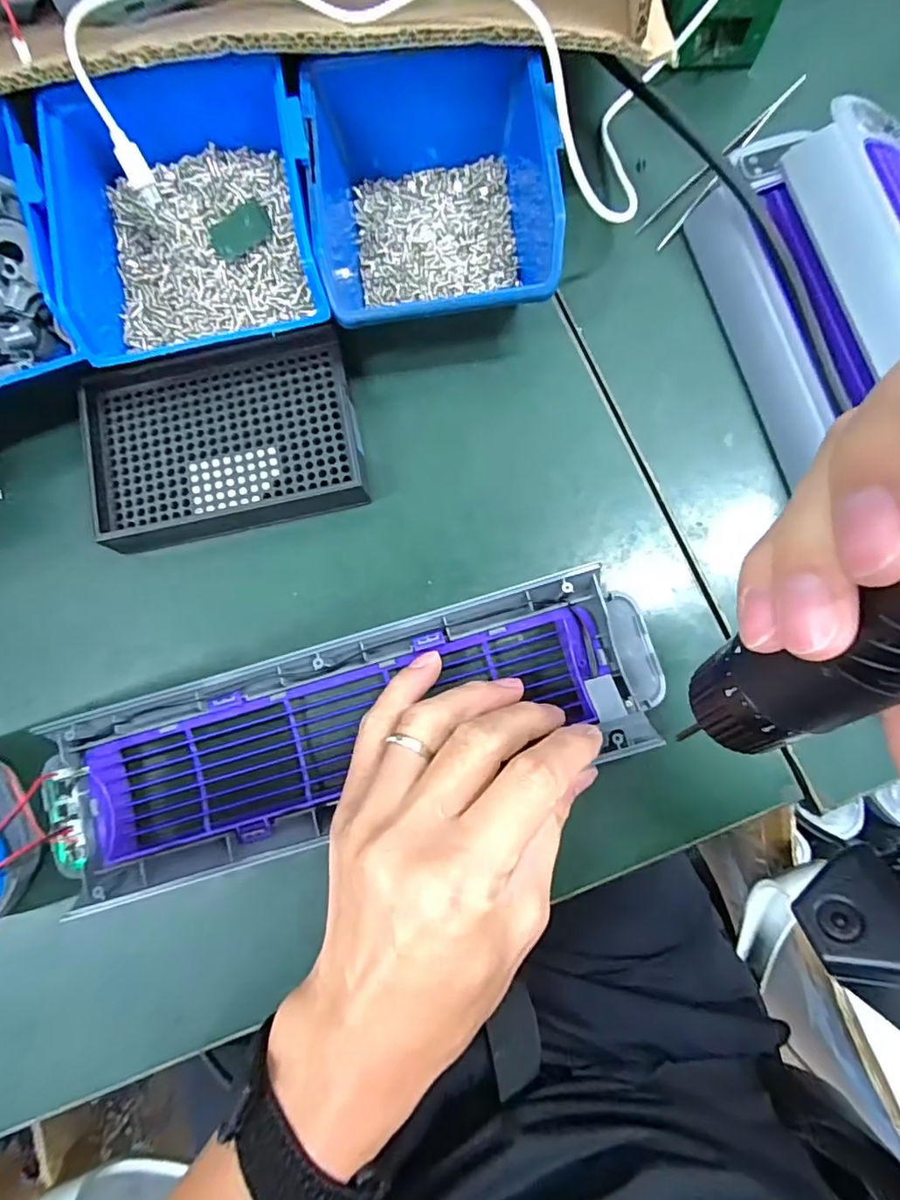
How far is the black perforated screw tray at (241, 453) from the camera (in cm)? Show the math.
Endpoints: (88, 471), (355, 414)
Actual size ≈ 14.5 cm
Size in the image = √((355 - 88)² + (471 - 414)²) = 273 px
Focal length ≈ 540 px
Depth = focal length × actual size / size in the image = 540 × 14.5 / 273 = 28.7 cm
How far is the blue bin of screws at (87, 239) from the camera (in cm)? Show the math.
Endpoints: (150, 68), (194, 349)
Actual size ≈ 14.3 cm
Size in the image = √((194 - 150)² + (349 - 68)²) = 284 px
Depth = focal length × actual size / size in the image = 540 × 14.3 / 284 = 27.2 cm
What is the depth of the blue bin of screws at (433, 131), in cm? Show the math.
Endpoints: (433, 50), (433, 317)
Actual size ≈ 13.5 cm
Size in the image = 317 - 50 = 267 px
Depth = focal length × actual size / size in the image = 540 × 13.5 / 267 = 27.3 cm
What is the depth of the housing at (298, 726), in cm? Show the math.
Endpoints: (50, 824), (655, 647)
Actual size ≈ 30.1 cm
Size in the image = √((655 - 50)² + (824 - 647)²) = 630 px
Depth = focal length × actual size / size in the image = 540 × 30.1 / 630 = 25.8 cm
